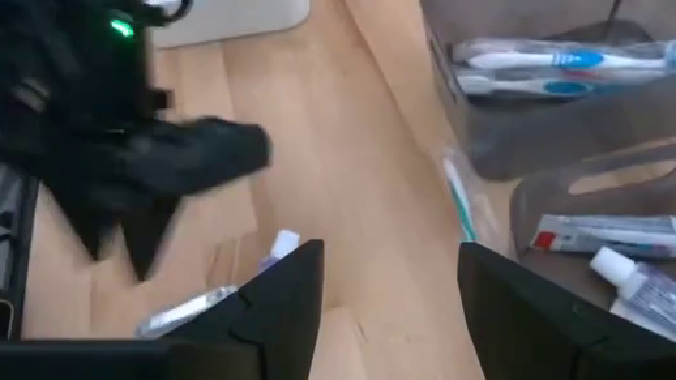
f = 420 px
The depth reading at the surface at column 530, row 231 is 10 inches.
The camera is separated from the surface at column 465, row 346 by 10 inches.
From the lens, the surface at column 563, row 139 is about 10 inches away.
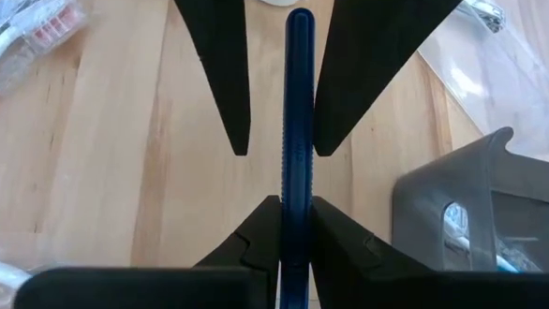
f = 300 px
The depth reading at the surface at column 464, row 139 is 10 inches.
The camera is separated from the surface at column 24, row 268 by 6 inches.
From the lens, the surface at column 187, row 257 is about 7 inches away.
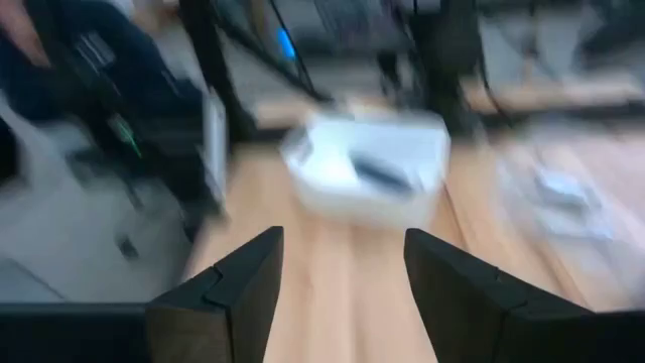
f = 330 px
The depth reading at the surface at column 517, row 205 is 16 inches.
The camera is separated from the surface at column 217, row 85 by 20 inches.
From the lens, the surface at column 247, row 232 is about 17 inches away.
